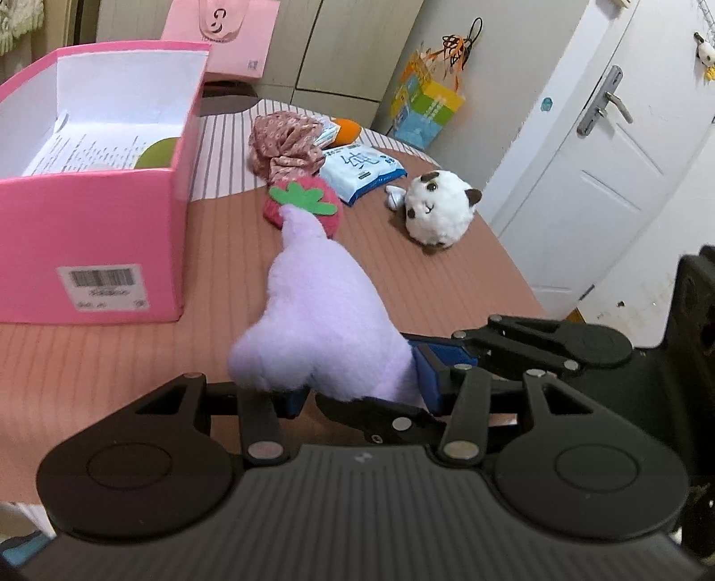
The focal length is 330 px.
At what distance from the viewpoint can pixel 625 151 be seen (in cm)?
70.6

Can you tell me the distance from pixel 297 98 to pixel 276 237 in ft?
3.157

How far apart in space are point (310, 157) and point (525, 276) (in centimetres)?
101.6

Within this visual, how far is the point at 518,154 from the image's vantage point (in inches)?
26.59

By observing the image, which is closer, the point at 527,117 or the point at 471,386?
the point at 471,386

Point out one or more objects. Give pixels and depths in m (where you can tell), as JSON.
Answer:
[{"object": "strawberry plush", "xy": [304, 206]}, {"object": "brown table mat", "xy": [134, 358], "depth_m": 0.157}, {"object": "floral cloth", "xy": [286, 143], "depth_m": 0.268}, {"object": "white round plush", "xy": [440, 210], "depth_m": 0.287}, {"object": "white door", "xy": [603, 157], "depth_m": 0.714}, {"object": "open pink box", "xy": [90, 224], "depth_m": 0.108}]

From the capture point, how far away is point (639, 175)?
31.20 inches

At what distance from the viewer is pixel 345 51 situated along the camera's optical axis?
3.074ft

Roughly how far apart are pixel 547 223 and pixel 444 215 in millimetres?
767

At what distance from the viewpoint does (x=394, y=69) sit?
3.482 ft

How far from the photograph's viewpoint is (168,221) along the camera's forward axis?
0.127m

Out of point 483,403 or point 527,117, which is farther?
point 527,117

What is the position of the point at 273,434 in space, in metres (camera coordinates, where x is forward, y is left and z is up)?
(0.066, 0.019, -0.035)

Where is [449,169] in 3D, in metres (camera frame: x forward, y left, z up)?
(0.842, -0.237, 0.286)

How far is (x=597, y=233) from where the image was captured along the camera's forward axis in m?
0.971

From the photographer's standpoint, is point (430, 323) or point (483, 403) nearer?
point (483, 403)

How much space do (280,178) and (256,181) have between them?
5.0 centimetres

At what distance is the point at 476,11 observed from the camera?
69.3cm
